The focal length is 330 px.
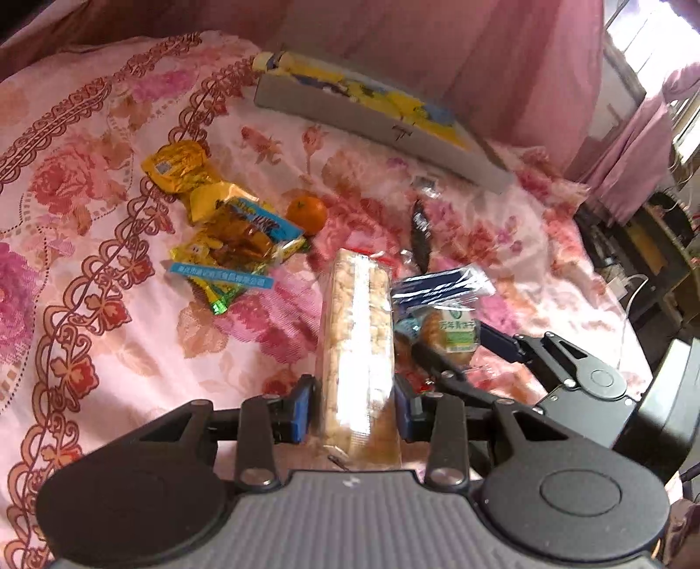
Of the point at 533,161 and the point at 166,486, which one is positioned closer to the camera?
the point at 166,486

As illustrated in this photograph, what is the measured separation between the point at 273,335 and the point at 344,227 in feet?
0.480

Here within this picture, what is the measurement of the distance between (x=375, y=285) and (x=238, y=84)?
0.305 metres

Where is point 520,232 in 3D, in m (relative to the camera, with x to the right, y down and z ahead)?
(0.246, -0.104, 0.422)

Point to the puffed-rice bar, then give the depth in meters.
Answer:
(356, 346), 0.145 meters

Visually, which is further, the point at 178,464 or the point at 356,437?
the point at 356,437

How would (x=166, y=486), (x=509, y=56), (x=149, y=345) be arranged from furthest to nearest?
(x=509, y=56) → (x=149, y=345) → (x=166, y=486)

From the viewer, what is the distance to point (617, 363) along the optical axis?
37.0 cm

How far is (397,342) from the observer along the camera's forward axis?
25.7cm

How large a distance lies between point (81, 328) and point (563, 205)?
2.565 feet

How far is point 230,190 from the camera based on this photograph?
9.74 inches

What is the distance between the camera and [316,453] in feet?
0.381

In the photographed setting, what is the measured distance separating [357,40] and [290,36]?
13.9 cm

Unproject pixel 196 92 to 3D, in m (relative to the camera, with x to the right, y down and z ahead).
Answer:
(-0.161, -0.217, 0.252)

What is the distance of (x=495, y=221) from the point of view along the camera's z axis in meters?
0.419

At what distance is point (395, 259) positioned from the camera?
32.8 centimetres

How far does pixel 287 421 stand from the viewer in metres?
0.094

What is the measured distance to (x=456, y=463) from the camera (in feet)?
0.210
